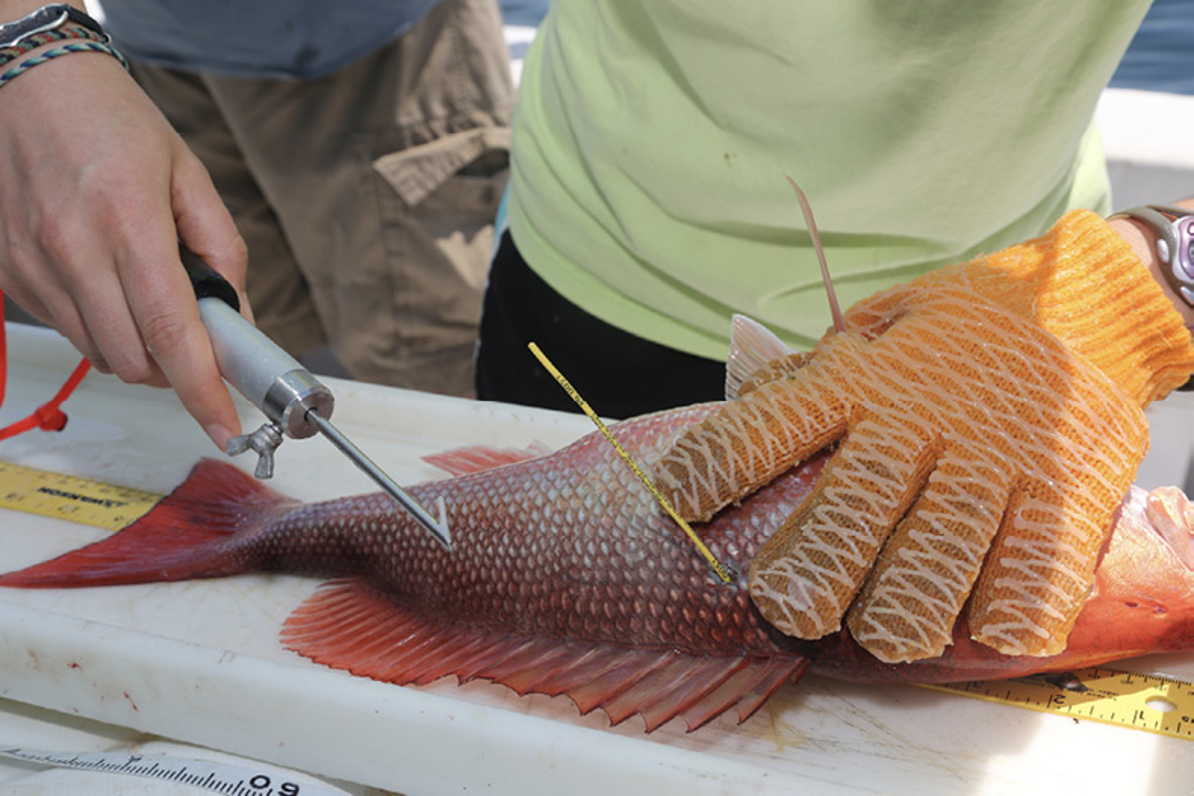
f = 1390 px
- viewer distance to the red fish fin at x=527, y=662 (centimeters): 55
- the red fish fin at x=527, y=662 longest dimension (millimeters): 201
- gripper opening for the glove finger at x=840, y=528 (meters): 0.03
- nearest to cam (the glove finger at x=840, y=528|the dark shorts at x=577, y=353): glove finger
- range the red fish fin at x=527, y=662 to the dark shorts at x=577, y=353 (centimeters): 18
